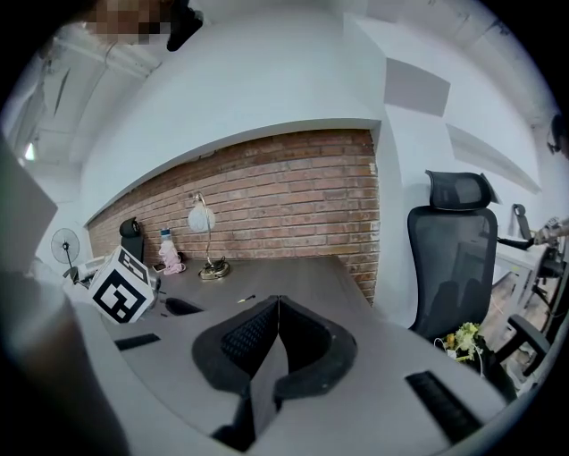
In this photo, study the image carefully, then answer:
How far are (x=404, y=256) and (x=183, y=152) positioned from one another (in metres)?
1.218

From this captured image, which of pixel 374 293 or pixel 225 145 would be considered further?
pixel 374 293

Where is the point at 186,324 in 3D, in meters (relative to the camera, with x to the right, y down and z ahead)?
(-0.271, 0.266, 0.274)

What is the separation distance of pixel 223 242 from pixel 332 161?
0.778m

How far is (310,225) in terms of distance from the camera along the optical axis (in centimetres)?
70.3

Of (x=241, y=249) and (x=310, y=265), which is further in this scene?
(x=241, y=249)

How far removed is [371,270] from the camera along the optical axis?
0.689 metres

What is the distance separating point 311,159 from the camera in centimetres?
65.4

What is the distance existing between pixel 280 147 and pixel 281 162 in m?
0.087

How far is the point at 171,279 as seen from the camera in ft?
1.752

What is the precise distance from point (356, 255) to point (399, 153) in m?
0.539

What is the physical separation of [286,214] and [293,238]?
13.6 centimetres

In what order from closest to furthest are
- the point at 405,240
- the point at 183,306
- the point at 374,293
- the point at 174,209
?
the point at 183,306, the point at 405,240, the point at 374,293, the point at 174,209

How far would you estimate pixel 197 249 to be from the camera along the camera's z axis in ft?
2.712

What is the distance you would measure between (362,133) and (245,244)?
91.1cm

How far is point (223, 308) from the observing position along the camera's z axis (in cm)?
35.3

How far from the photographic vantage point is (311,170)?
662 millimetres

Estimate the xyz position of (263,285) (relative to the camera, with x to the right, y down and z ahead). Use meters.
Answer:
(-0.080, 0.217, 0.480)

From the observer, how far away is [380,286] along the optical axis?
637 mm

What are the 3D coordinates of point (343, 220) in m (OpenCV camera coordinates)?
(0.309, -0.040, 0.676)

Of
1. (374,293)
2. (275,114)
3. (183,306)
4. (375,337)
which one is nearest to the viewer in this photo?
(375,337)

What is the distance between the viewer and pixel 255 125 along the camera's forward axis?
20.88 inches

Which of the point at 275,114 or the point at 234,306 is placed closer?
the point at 234,306
